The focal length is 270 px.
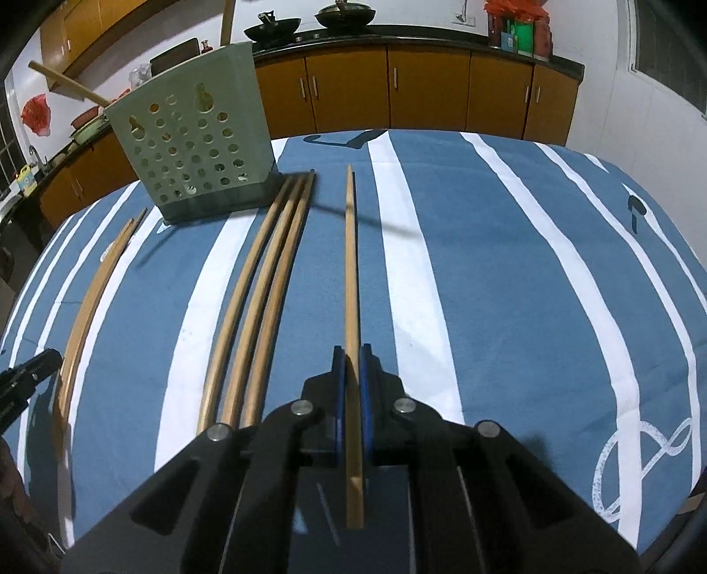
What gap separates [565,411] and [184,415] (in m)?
0.206

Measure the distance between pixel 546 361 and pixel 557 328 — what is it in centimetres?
2.6

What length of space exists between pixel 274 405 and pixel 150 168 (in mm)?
226

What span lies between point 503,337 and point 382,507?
0.348 ft

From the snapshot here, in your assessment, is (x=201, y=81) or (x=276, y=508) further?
(x=201, y=81)

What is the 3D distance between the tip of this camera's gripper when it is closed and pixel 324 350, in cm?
1.8

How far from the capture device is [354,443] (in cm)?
9.7

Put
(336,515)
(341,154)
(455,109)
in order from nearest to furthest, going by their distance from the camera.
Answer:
(336,515) < (341,154) < (455,109)

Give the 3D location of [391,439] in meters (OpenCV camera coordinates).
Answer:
(0.011, 0.041, 0.064)

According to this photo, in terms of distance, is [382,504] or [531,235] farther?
[531,235]

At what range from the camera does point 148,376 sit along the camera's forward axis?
0.130 meters

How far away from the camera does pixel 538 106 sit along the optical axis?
1.002 m

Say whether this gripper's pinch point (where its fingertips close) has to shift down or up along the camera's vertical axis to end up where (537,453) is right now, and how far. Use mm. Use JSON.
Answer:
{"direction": "down", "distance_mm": 44}

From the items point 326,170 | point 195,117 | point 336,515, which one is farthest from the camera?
point 326,170

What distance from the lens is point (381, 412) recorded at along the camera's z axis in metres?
0.074

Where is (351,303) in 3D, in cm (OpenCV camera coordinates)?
(-0.1, 0.9, 14.9)

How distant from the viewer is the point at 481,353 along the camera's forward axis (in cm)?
12.8

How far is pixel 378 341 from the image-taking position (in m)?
0.138

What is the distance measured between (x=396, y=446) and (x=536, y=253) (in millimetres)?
178

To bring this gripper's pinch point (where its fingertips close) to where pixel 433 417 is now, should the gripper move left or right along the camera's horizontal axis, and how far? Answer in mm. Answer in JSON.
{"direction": "right", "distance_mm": 22}

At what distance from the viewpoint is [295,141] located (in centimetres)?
31.2

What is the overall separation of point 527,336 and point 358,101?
135.9 centimetres

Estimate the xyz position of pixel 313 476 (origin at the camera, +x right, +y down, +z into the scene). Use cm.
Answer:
(-1.7, 8.1, 9.6)

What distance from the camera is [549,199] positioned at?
0.213m

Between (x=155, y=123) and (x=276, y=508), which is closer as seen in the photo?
(x=276, y=508)

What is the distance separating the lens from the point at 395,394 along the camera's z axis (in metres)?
0.082

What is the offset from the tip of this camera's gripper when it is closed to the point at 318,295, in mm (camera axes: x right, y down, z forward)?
(-21, -32, 30)
